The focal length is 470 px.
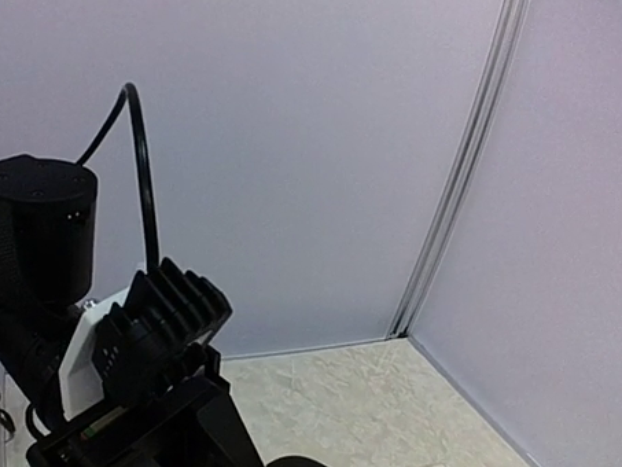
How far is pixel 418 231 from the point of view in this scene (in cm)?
85.0

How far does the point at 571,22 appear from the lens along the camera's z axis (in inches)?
24.50

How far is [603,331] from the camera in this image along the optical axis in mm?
585

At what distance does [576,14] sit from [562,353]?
534 millimetres

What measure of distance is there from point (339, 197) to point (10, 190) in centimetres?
57.8

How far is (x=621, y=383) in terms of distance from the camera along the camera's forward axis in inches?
21.56

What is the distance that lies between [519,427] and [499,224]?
13.63 inches

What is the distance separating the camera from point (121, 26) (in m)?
0.465

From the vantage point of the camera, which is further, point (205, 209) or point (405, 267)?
point (405, 267)

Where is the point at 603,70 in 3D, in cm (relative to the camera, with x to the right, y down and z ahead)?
(44.1, -24.8, 58.5)

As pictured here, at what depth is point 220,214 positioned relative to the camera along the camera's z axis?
63.7cm

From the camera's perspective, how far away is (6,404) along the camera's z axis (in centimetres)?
47.2

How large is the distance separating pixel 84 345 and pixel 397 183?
68.2cm

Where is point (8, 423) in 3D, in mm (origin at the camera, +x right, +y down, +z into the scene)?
(-359, 224, 445)

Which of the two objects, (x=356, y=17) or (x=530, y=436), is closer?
(x=356, y=17)

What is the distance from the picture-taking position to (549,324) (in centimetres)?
66.5

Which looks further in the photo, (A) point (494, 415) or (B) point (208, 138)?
(A) point (494, 415)
